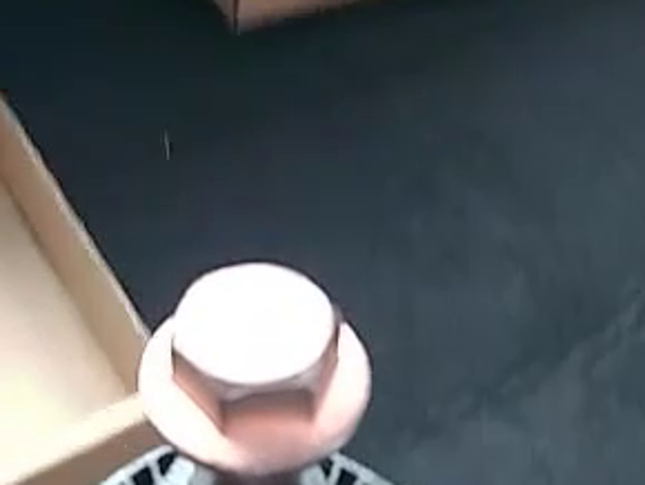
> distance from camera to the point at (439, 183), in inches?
About 15.0 in.
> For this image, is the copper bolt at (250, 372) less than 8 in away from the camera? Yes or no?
yes
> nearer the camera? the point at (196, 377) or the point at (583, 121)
Should be the point at (196, 377).
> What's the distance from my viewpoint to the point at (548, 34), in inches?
About 17.7 in from the camera.
